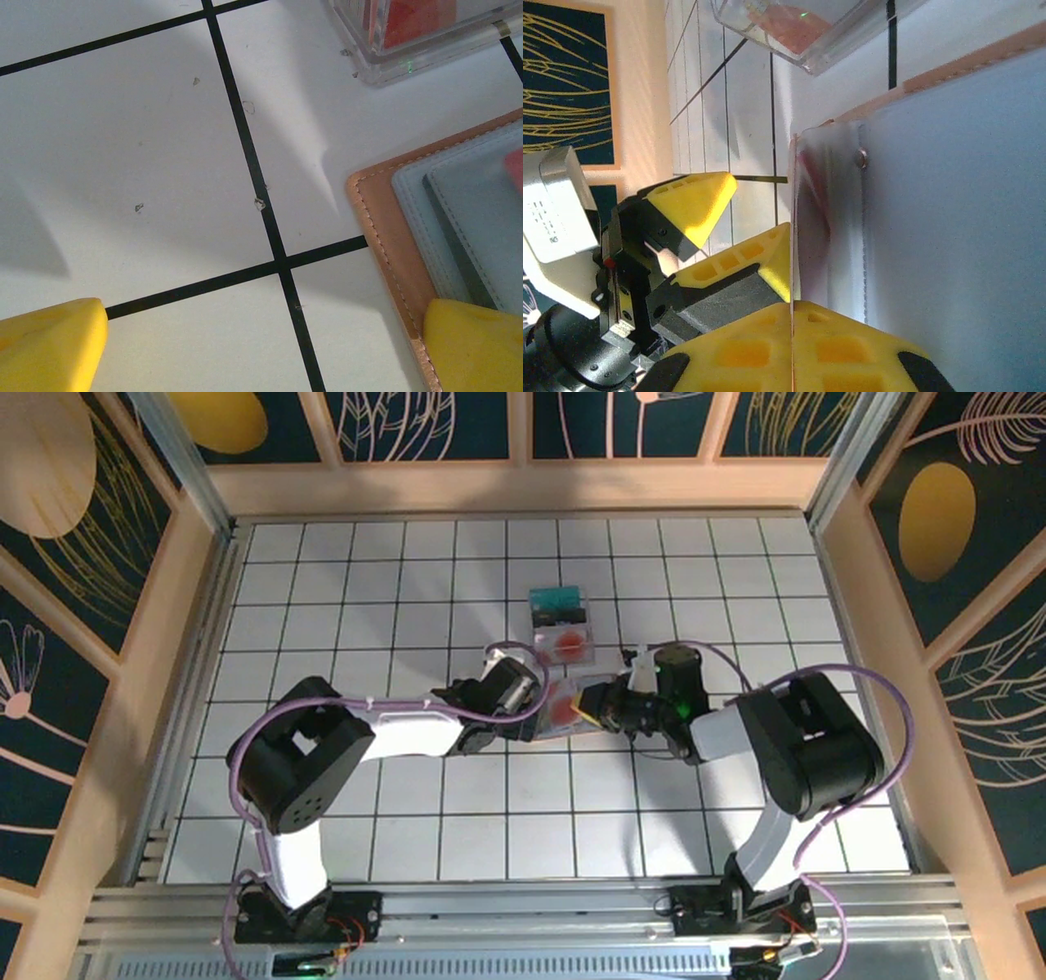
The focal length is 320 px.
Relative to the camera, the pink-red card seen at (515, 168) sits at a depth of 10 cm.
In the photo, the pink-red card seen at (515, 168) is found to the right of the gripper.
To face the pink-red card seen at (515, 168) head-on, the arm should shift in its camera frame up.
